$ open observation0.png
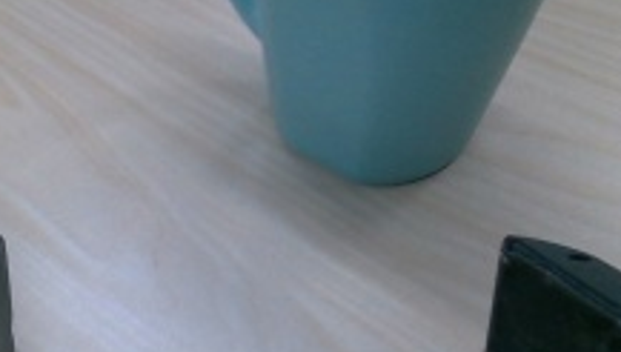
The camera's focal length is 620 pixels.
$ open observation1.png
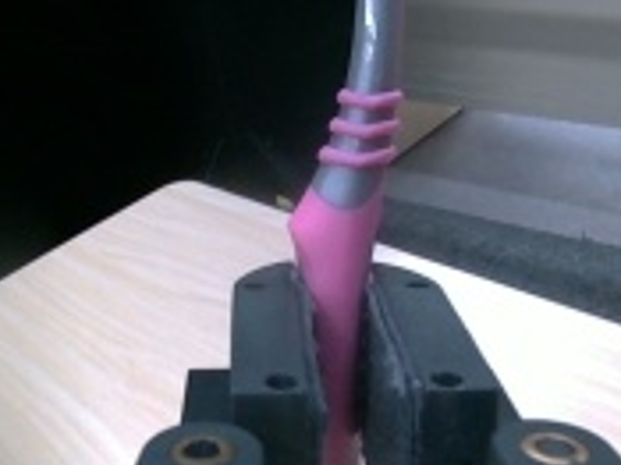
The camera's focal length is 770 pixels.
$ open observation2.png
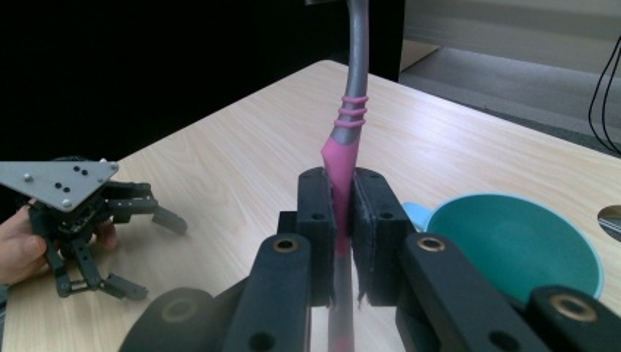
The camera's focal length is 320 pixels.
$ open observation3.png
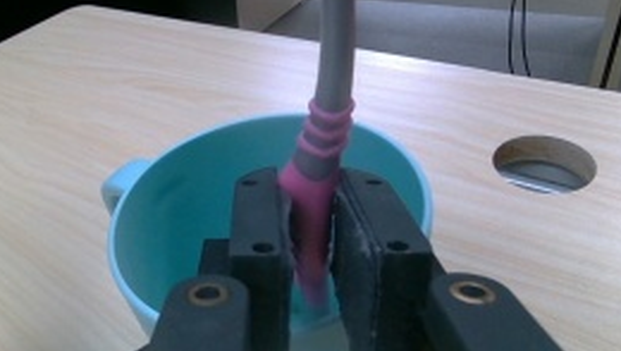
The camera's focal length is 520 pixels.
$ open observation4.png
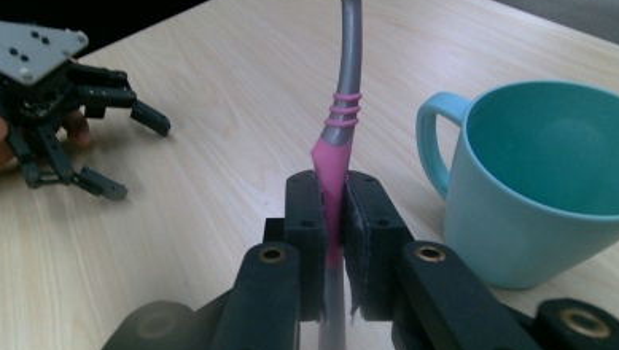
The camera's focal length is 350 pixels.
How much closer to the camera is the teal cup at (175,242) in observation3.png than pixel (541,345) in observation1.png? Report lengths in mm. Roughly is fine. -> 251
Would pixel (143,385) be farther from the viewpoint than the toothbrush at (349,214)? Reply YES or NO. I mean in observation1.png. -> YES
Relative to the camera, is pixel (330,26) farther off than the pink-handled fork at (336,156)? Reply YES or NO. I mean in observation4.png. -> YES
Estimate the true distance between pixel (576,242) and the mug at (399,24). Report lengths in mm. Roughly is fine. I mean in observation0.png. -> 93
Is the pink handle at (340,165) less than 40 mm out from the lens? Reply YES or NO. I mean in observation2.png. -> NO
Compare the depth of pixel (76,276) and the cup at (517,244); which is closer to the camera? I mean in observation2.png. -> cup at (517,244)
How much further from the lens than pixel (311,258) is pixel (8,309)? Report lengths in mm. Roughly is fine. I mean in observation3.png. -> 147
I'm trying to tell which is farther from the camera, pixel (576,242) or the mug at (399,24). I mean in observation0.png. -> pixel (576,242)
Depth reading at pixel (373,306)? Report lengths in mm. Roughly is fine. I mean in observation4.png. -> 81
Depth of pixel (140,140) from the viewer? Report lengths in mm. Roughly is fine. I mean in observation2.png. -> 943
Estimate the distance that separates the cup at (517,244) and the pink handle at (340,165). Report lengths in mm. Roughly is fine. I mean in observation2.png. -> 185
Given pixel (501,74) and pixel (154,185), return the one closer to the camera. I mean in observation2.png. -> pixel (154,185)
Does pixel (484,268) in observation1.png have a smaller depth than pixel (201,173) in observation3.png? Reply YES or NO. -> NO
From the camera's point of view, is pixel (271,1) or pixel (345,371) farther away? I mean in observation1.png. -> pixel (271,1)
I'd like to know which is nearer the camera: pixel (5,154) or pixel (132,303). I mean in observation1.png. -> pixel (132,303)
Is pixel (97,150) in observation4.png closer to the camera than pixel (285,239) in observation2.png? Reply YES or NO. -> NO
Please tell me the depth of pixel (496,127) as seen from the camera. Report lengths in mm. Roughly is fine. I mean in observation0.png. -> 240
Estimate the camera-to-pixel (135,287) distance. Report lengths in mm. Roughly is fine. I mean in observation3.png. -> 133
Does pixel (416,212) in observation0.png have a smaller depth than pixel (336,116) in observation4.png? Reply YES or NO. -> NO
